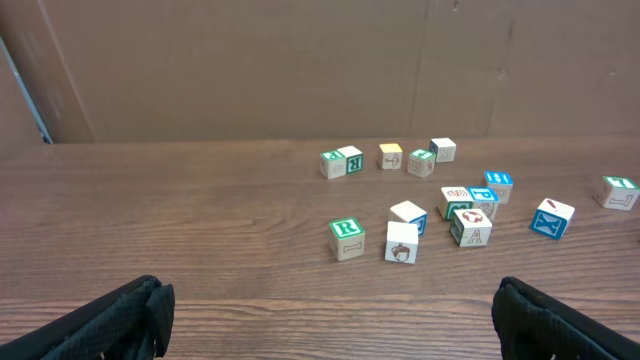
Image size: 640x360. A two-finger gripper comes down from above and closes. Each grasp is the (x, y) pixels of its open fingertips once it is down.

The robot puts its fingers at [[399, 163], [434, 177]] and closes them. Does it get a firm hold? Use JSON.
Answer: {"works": false, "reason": "blocked"}

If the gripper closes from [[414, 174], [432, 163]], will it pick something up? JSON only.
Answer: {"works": true}

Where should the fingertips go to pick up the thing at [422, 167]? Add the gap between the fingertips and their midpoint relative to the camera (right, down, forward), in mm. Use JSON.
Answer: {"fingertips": [[405, 160], [439, 174]], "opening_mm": 61, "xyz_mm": [154, -20, 496]}

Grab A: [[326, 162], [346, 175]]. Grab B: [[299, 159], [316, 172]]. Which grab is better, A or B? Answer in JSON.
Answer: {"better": "A", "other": "finger_hits_object"}

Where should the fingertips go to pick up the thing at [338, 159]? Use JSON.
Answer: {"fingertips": [[313, 171], [370, 169]]}

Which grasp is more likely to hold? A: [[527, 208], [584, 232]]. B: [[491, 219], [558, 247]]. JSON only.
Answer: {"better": "A", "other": "misses"}

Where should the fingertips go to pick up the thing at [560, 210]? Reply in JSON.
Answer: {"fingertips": [[520, 209], [587, 235]]}

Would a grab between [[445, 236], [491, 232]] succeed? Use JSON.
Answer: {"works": true}

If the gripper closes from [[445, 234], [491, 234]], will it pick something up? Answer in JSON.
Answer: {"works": true}

